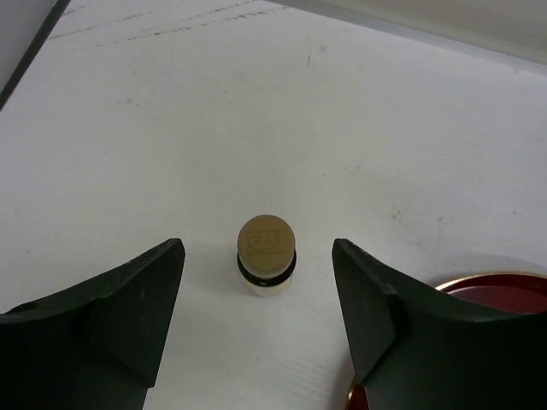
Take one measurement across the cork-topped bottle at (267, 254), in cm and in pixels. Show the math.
Actual span: about 2.8 cm
Opposite edges: (237, 254), (296, 254)
Span in the image = 296 - 237 = 59 px
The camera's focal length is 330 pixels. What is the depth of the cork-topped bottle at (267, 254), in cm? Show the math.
Distance = focal length * actual span / span in the image = 330 * 2.8 / 59 = 15.7 cm
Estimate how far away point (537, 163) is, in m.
0.332
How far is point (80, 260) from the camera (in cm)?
30.6
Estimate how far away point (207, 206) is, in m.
0.320
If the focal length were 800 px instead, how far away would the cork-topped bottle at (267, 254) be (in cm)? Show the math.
Distance = focal length * actual span / span in the image = 800 * 2.8 / 59 = 38.0 cm
